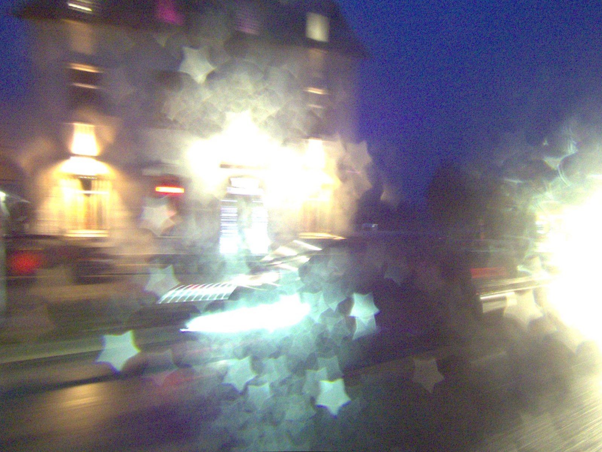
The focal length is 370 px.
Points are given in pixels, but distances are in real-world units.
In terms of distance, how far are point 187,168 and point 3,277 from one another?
10990 millimetres

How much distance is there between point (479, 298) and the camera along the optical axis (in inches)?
175

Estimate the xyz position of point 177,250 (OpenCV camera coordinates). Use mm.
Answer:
(-5106, 985, 15371)

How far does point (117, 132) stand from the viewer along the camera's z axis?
14.7 m

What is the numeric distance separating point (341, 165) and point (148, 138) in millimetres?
8177

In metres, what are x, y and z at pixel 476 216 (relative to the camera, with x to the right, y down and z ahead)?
(16.83, -0.86, 35.31)

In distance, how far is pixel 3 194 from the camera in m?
4.83

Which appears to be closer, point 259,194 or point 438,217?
point 259,194

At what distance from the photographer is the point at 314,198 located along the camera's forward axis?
16734 millimetres

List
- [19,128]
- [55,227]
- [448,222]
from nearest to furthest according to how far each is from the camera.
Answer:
[19,128], [55,227], [448,222]

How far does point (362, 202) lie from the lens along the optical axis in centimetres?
1677

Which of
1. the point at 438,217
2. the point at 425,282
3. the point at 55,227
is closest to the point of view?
the point at 425,282

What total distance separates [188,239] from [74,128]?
5.90 metres

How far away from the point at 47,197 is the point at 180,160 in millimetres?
5101

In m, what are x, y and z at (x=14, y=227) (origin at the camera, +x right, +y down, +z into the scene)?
(-3.75, 0.02, 4.88)

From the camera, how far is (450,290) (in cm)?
424

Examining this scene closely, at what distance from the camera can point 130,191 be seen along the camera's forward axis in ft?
48.9

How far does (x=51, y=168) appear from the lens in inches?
563

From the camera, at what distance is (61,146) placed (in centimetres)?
1434

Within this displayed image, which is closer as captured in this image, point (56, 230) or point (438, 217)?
point (56, 230)

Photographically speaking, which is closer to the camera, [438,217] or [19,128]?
[19,128]

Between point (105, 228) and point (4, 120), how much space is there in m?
10.9

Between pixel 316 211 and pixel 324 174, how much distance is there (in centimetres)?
165
